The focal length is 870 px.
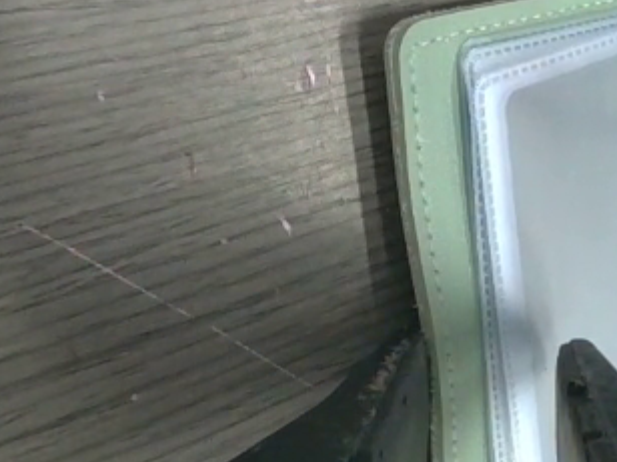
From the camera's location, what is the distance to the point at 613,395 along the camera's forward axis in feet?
0.341

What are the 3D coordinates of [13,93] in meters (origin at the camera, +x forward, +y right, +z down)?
(0.115, -0.035, -0.017)

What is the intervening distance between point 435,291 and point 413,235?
0.011 m

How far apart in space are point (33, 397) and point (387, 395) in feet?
0.160

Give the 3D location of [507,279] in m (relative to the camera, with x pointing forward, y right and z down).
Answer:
(0.146, 0.034, 0.008)

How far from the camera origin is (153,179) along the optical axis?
0.125 metres

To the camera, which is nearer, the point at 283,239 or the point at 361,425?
the point at 361,425

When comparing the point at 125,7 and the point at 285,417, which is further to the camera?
the point at 285,417

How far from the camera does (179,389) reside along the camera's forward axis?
13.5cm

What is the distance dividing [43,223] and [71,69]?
0.020m

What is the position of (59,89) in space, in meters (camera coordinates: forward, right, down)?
(0.117, -0.030, -0.018)

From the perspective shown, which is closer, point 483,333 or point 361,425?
point 361,425

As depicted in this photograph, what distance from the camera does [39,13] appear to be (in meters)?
0.114

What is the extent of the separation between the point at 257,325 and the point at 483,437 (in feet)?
0.158

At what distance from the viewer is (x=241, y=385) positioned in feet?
0.455

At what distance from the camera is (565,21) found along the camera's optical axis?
0.459ft

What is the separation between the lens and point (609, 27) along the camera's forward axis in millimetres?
143

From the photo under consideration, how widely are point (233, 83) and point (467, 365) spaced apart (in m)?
0.061

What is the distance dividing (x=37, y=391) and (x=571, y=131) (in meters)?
0.091

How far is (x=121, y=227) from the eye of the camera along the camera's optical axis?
0.409 ft

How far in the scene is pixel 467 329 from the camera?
0.476ft
